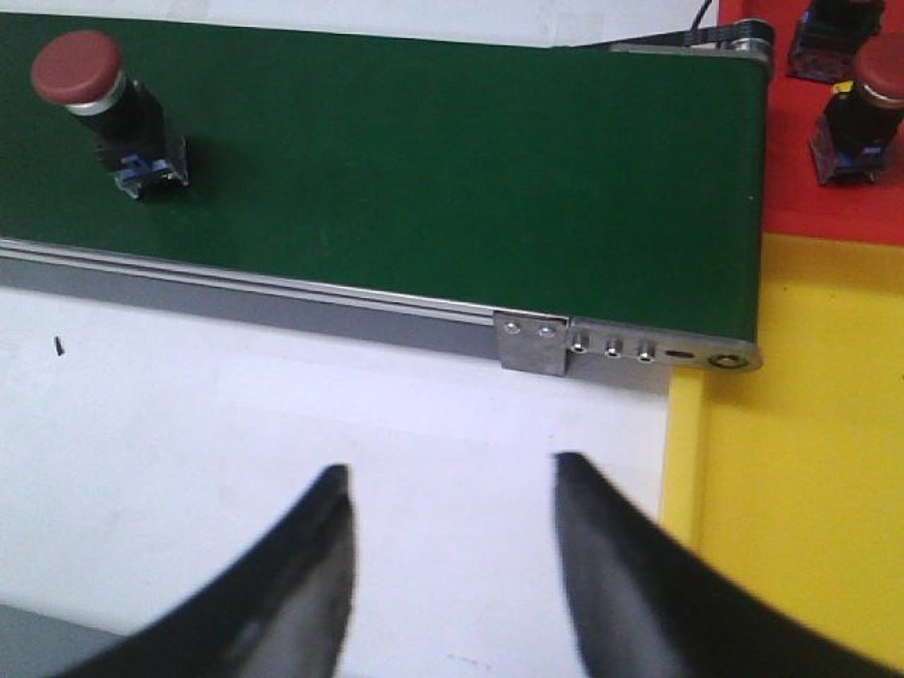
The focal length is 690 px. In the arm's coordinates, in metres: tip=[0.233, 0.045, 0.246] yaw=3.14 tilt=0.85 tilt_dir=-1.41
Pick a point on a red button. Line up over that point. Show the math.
Red button: at (880, 57)
Going straight down, the gripper lands at: (554, 616)
Error right in the picture ≈ 0.174 m
Error up in the picture ≈ 0.219 m
Picture right, in the arm's axes = (cos(yaw), sin(yaw)) = (cos(3.14), sin(3.14)) = (-1.000, 0.002)
Picture up, in the arm's axes = (-sin(yaw), cos(yaw)) = (-0.002, -1.000)
Move = error right × picture right + error up × picture up = 0.174 × (-1.000, 0.002) + 0.219 × (-0.002, -1.000) = (-0.174, -0.219) m
Goal = tip + move = (0.233, 0.045) + (-0.174, -0.219) = (0.059, -0.174) m
Distance to move = √((-0.174)² + (-0.219)²) = 0.280 m
Lined up before moving (within 0.02 m)? 0.280 ≥ 0.02, so no
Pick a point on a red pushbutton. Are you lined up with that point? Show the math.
Red pushbutton: at (76, 69)
Going straight down, the gripper lands at: (554, 616)
Error right in the picture ≈ -0.165 m
Error up in the picture ≈ 0.204 m
Picture right, in the arm's axes = (cos(yaw), sin(yaw)) = (cos(3.14), sin(3.14)) = (-1.000, 0.002)
Picture up, in the arm's axes = (-sin(yaw), cos(yaw)) = (-0.002, -1.000)
Move = error right × picture right + error up × picture up = -0.165 × (-1.000, 0.002) + 0.204 × (-0.002, -1.000) = (0.165, -0.204) m
Goal = tip + move = (0.233, 0.045) + (0.165, -0.204) = (0.398, -0.159) m
Distance to move = √(0.165² + (-0.204)²) = 0.262 m
Lined up (within 0.02 m)? 0.262 ≥ 0.02, so no
